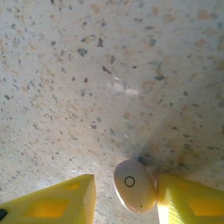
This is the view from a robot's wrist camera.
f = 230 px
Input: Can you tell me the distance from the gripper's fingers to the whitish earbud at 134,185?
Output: Close to 0.5 centimetres.
